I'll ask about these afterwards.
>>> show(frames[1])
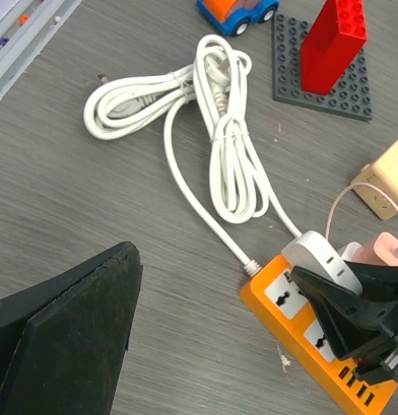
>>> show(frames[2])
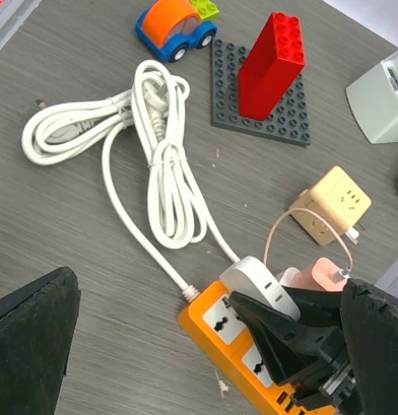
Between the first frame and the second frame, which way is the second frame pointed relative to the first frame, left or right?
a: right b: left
a

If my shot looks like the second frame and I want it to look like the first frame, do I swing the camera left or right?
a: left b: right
a

